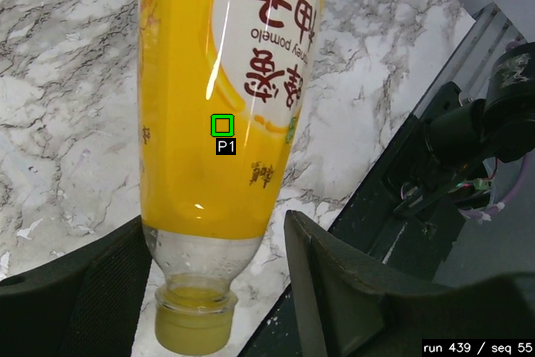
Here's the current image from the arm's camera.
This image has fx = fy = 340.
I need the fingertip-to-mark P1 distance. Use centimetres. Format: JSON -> {"value_cm": 6.0}
